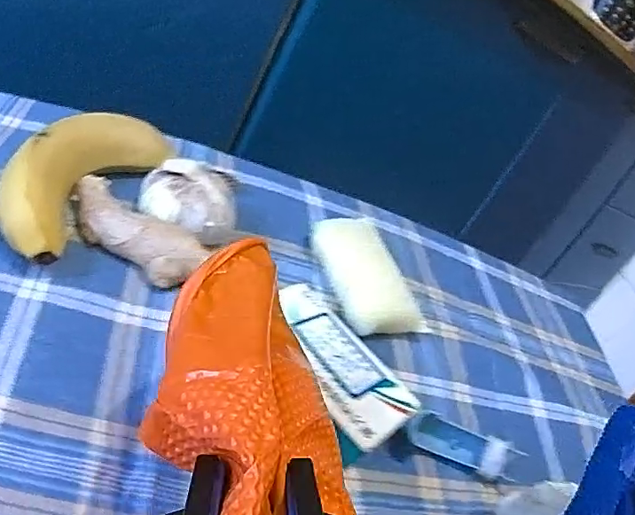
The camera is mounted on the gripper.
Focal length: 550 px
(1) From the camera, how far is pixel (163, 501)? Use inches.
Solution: ~7.1in
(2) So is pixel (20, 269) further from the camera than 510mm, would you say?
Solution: no
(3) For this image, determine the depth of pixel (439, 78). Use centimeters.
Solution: ~68.0cm
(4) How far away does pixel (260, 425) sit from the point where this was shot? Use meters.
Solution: ~0.108m
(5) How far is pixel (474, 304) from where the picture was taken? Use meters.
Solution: ~0.397m
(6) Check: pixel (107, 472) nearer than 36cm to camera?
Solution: yes
